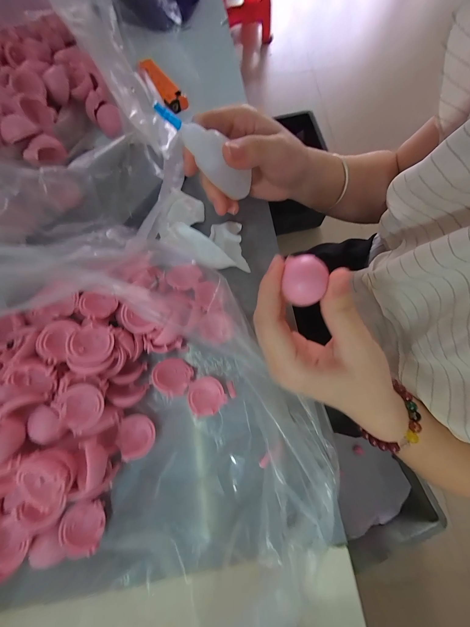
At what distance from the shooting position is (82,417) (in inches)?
6.48

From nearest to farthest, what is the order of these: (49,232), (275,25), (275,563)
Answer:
(275,563), (49,232), (275,25)

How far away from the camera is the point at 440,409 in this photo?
20.5 cm

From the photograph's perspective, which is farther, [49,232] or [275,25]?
[275,25]

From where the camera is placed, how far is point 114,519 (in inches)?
7.05

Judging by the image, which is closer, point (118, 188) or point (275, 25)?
point (118, 188)

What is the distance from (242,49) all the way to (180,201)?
217.5cm

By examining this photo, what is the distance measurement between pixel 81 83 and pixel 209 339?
0.300m

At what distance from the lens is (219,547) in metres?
0.155

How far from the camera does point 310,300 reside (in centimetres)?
14.3

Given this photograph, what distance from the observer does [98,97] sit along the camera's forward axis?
248 millimetres

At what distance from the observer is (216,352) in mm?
209

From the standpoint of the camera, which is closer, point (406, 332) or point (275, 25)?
point (406, 332)

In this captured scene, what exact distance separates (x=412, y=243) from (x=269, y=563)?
0.969 ft

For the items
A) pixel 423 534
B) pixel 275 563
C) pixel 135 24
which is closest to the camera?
pixel 275 563

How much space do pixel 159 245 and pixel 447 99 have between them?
28.8cm

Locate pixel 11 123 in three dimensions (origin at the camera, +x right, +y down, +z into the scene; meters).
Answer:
(-0.188, -0.160, 0.199)

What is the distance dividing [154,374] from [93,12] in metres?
0.379

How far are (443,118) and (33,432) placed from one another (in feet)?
1.410

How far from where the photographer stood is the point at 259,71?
1616 millimetres

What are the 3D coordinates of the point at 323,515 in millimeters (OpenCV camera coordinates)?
(65, 148, 174)

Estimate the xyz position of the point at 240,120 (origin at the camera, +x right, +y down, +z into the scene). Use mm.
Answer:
(4, -151, 185)

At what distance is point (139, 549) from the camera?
0.165 metres
